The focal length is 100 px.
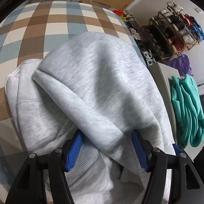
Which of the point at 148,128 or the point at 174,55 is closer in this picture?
the point at 148,128

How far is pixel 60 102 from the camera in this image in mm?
99

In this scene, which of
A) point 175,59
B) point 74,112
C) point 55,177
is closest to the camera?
point 55,177

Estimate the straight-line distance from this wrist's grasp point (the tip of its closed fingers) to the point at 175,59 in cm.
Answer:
124.1

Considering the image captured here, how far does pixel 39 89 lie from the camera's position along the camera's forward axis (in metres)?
0.12

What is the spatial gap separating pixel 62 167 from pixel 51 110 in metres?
0.08

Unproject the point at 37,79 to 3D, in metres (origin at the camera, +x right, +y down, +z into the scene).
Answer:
(-0.088, -0.031, 0.109)

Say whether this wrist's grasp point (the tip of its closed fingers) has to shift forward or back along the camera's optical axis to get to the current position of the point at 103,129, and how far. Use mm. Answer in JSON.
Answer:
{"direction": "back", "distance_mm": 28}

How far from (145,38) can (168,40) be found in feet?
1.14

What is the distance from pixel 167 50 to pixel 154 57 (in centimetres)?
22.8

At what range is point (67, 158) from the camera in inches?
2.72

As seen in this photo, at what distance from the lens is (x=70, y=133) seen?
0.11m

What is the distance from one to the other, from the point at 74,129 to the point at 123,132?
0.06 meters

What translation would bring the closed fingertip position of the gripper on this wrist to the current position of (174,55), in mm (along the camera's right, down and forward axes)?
(893, -652, 740)

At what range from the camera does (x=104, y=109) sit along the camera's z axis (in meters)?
0.11

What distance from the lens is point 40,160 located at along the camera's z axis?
63 mm

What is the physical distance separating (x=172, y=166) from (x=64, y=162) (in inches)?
3.79

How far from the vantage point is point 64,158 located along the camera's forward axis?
69 millimetres

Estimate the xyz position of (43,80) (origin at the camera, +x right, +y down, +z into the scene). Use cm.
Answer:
(-7.4, -2.8, 10.5)

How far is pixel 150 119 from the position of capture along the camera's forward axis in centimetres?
10.0

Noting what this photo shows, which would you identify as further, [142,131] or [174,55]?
[174,55]

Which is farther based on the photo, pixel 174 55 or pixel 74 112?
pixel 174 55

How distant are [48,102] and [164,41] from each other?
1.44 m

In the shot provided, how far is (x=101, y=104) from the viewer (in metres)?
0.11

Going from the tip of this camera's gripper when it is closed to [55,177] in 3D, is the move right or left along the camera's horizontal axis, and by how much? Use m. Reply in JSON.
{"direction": "left", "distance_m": 0.040}

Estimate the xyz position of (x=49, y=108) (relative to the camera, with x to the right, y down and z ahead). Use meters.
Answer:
(-0.072, 0.008, 0.117)

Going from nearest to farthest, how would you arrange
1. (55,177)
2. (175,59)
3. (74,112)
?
(55,177) → (74,112) → (175,59)
